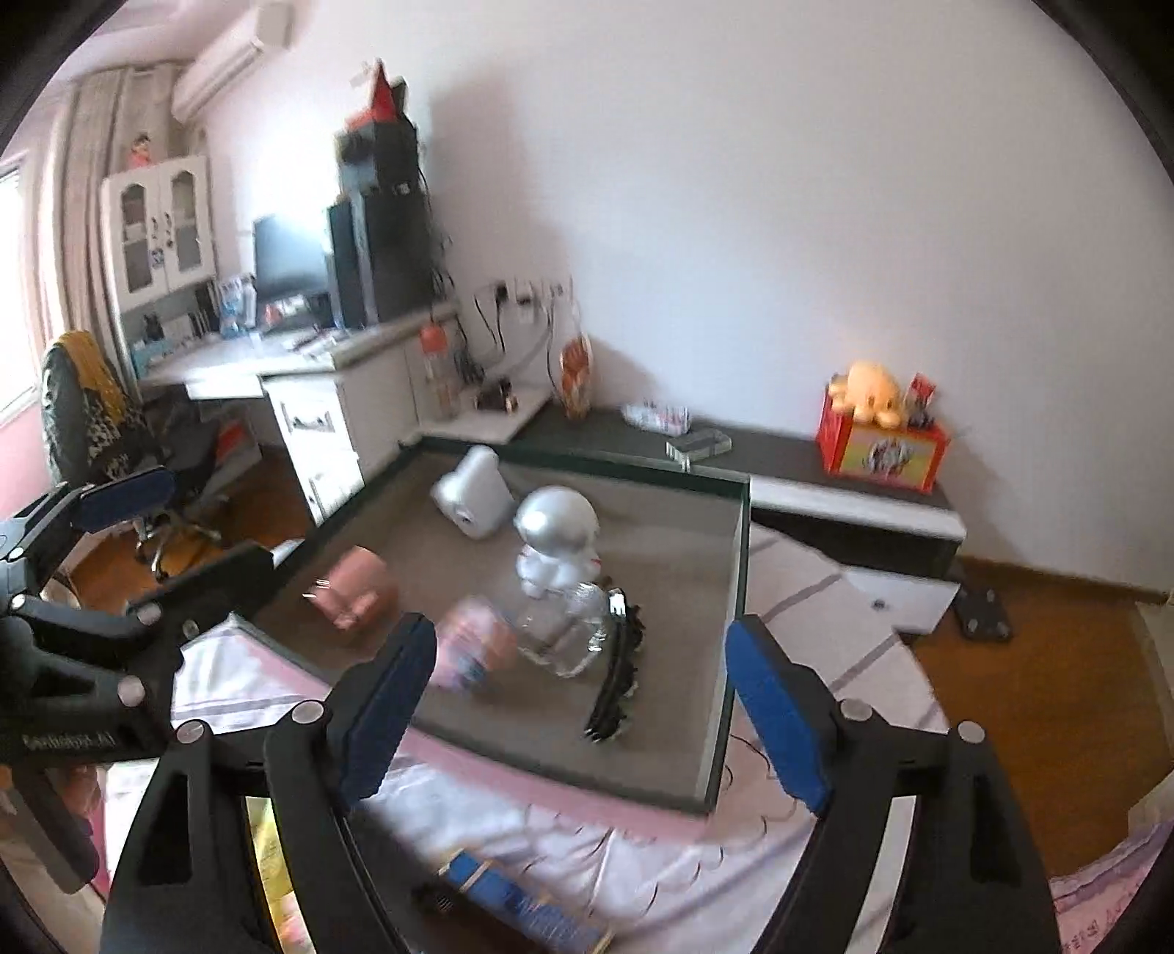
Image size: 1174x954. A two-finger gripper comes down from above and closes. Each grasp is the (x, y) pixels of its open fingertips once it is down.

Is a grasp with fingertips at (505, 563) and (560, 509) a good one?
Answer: Yes

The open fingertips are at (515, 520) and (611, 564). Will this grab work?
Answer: Yes

